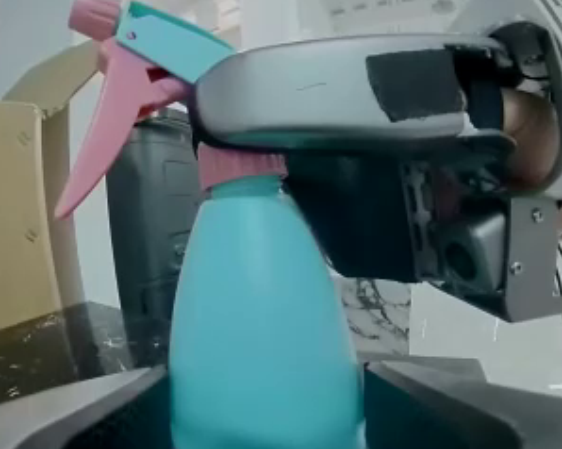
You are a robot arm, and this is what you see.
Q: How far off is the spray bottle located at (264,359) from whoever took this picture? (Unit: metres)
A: The camera is 0.071 m from the spray bottle located at (264,359).
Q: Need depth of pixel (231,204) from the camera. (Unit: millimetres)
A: About 82 mm from the camera.
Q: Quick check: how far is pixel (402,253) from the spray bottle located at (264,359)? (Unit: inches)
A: About 4.1 in, straight-line.
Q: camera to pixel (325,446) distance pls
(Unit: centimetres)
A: Looks like 7.0 cm.
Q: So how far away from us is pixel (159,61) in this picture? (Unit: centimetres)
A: It's roughly 8.4 cm from the lens.
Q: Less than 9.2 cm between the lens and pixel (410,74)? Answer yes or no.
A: Yes
